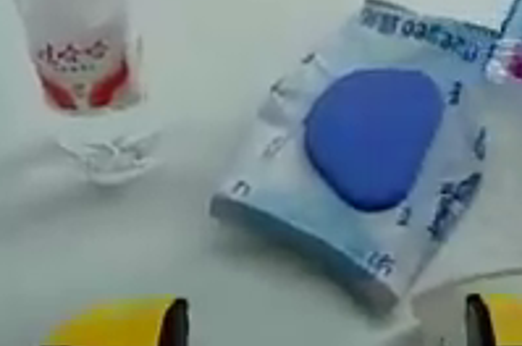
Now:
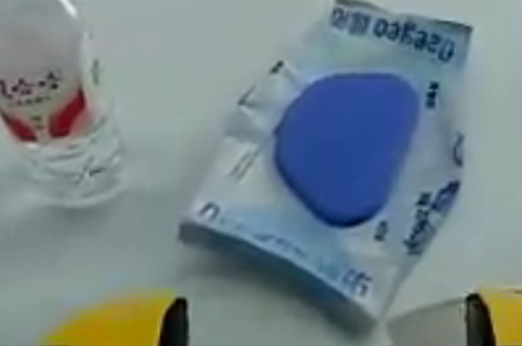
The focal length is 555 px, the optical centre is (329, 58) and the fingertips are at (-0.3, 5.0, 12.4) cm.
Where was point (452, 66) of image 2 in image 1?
[476, 67]
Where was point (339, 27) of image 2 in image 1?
[368, 25]
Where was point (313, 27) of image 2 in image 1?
[343, 24]
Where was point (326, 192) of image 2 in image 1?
[353, 178]
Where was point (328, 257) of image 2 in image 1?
[354, 239]
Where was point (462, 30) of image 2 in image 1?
[487, 33]
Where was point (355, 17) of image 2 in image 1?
[384, 16]
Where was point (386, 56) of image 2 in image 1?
[414, 54]
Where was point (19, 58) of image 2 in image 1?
[68, 25]
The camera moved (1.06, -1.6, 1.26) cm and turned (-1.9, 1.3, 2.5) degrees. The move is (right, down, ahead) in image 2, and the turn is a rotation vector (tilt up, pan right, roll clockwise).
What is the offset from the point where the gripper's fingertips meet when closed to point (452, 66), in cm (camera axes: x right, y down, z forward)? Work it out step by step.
Match in image 1: (476, 67)
Lens distortion: small
Without the rotation = (476, 67) rotated by (1.9, -1.3, -2.5) degrees = (462, 42)
Shift in y = 42 - 66 = -24 px
Pixels from centre = 42 - 58 = -16 px
Depth = (focal length * move down - pixels from centre * move ahead) / shift = (555 * (-1.6) - (-16) * 1.26) / (-24) = (-888 - (-20.16)) / (-24) = -867.84 / (-24) = 36.2 cm
Right of the camera: about 8.2 cm
Down from the camera: about 0.5 cm
From the fingertips = (right, down, depth) - fingertips = (8.2, 0.5, 36.2) - (-0.3, 5.0, 12.4) = (8.5, -4.5, 23.8) cm
Would closing now pinch that exact spot? no
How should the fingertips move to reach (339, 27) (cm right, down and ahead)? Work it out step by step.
Match in image 1: (368, 25)
Lens distortion: small
Without the rotation = (368, 25) rotated by (1.9, -1.3, -2.5) degrees = (354, 5)
Shift in y = 5 - 27 = -22 px
Pixels from centre = 5 - 58 = -53 px
Depth = (focal length * move down - pixels from centre * move ahead) / shift = (555 * (-1.6) - (-53) * 1.26) / (-22) = (-888 - (-66.78)) / (-22) = -821.22 / (-22) = 37.3 cm
Right of the camera = (x - centre x) * depth / focal length = (339 - 329) * 37.3 / 555 = 0.7 cm
Down from the camera = (y - centre y) * depth / focal length = (27 - 58) * 37.3 / 555 = -2.1 cm
From the fingertips = (right, down, depth) - fingertips = (0.7, -2.1, 37.3) - (-0.3, 5.0, 12.4) = (1.0, -7.1, 24.9) cm
Would closing now pinch that exact spot? no
